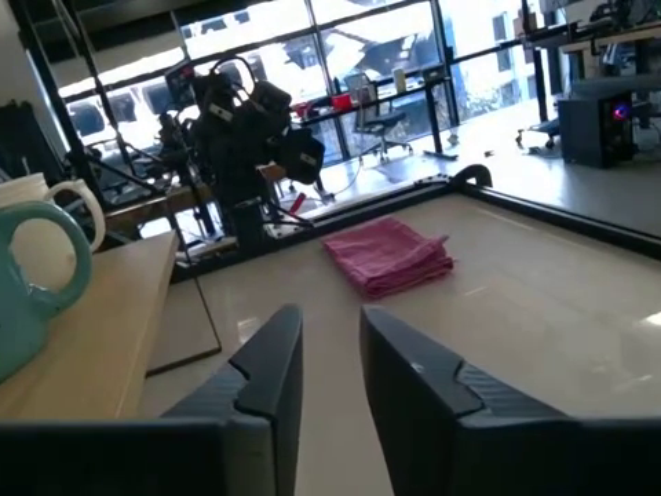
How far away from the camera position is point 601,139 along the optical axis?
10.949 feet

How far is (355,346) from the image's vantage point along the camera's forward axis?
1.467ft

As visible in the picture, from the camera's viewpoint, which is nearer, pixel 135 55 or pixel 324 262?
pixel 324 262

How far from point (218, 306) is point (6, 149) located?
146.21 inches

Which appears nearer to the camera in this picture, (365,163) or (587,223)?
(587,223)

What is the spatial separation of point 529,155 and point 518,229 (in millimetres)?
3889

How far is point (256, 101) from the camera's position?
23.56 inches

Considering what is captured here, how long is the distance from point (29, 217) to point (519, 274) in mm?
456

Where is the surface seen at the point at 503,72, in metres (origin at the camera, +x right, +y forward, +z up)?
(1.697, 4.530, 1.734)

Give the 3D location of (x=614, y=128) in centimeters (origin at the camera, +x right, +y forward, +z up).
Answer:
(204.3, 335.7, 85.9)

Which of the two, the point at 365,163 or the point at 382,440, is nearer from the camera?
the point at 382,440

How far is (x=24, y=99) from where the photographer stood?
3.35 m

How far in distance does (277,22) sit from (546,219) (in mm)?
4298

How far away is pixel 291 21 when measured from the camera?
14.002 feet

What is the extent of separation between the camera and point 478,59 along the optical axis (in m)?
4.50

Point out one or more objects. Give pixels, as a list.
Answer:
- white mug [42, 194]

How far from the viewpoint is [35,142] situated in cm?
338.5

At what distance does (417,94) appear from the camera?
176.32 inches
